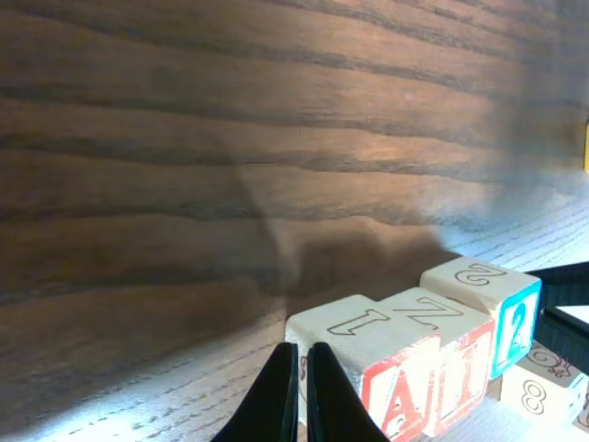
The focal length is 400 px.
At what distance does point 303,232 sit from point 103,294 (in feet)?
0.17

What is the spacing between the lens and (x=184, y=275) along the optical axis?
0.09 m

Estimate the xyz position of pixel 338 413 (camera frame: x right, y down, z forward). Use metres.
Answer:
(0.007, 0.030, 0.061)

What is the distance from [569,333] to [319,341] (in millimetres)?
104

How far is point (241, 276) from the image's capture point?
100mm

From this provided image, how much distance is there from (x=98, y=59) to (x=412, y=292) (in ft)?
0.36

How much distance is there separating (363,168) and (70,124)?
77 mm

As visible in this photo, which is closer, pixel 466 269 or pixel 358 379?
pixel 358 379

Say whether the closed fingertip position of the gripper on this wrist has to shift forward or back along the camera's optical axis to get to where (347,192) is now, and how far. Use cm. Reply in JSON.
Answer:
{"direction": "forward", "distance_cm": 2.1}

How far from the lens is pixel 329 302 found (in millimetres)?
121

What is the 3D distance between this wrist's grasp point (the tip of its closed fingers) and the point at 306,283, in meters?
0.03

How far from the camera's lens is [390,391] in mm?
94

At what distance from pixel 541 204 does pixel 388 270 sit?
0.377ft

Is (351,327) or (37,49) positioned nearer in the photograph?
(37,49)

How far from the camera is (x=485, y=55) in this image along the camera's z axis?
143 millimetres

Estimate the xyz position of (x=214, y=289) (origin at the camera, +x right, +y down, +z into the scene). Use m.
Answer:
(-0.019, 0.016, 0.096)

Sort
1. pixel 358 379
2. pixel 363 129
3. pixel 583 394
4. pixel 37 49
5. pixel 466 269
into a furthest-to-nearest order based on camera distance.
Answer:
pixel 583 394 > pixel 466 269 > pixel 363 129 > pixel 358 379 > pixel 37 49

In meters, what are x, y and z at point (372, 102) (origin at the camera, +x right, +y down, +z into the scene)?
(0.022, -0.034, 0.115)

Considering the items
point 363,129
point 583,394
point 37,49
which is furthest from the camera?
point 583,394

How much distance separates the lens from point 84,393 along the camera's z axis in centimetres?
8.3

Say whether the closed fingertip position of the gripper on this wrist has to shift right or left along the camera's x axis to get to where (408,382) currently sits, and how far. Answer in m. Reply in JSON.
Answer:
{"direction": "right", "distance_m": 0.028}

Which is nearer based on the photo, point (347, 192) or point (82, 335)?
point (82, 335)

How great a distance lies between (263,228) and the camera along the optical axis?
0.10 metres

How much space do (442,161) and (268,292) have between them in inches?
3.13

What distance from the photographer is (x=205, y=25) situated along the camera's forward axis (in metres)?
0.08

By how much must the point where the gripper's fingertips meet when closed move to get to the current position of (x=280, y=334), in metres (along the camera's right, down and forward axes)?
(-0.004, -0.002, 0.017)

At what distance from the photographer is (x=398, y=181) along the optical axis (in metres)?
0.13
